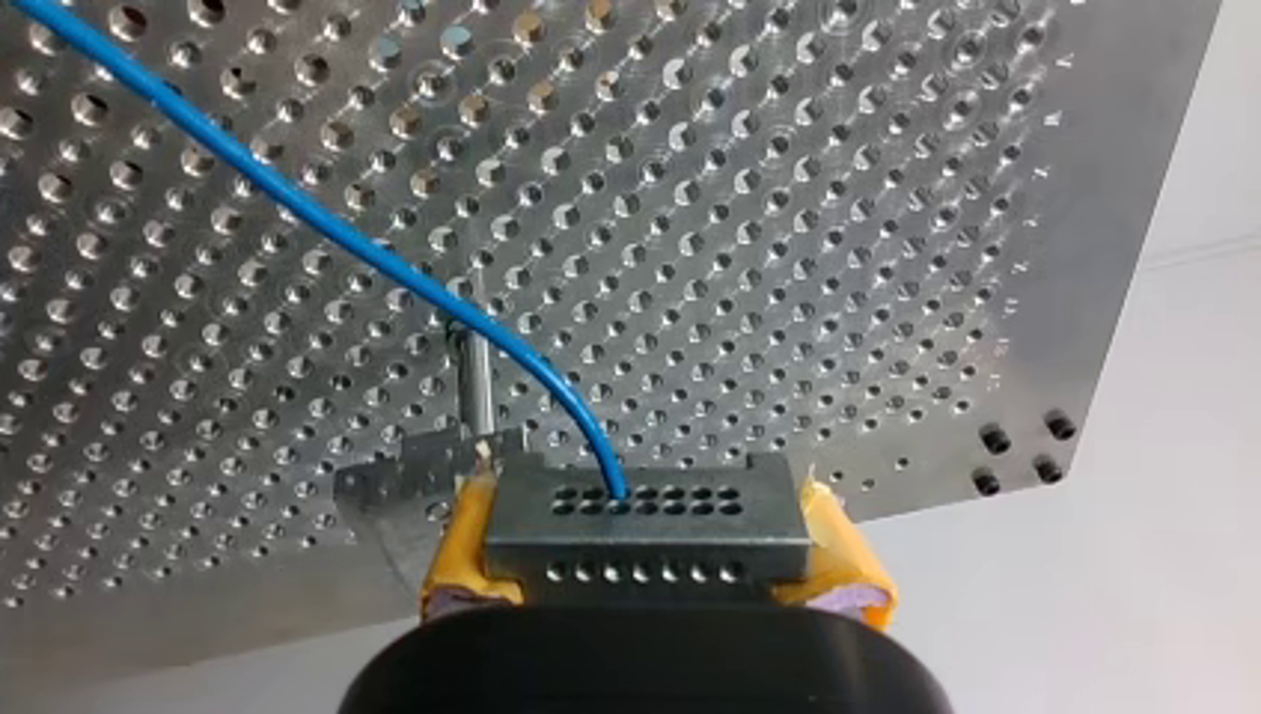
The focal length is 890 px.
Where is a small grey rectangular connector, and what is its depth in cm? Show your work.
Pixel: (703, 539)
Endpoints: (489, 529), (804, 529)
Span in the image = 804 − 489 = 315 px
Physical span ≈ 4.3 cm
Distance from the camera = focal length × physical span / span in the image = 890 × 4.3 / 315 = 12.1 cm
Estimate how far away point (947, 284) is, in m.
0.339
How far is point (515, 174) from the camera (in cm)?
27.7
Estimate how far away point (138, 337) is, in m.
0.294
